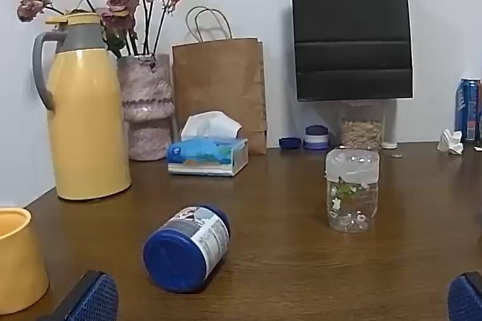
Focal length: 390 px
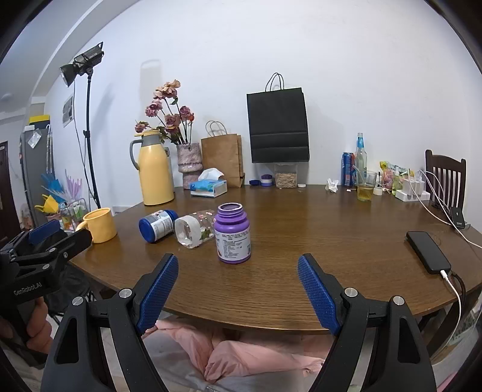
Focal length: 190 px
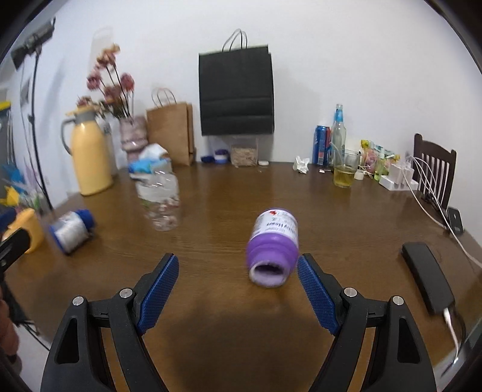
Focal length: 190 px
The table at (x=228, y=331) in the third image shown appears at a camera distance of 0.15m.
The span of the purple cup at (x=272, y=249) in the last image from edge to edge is 0.06m.
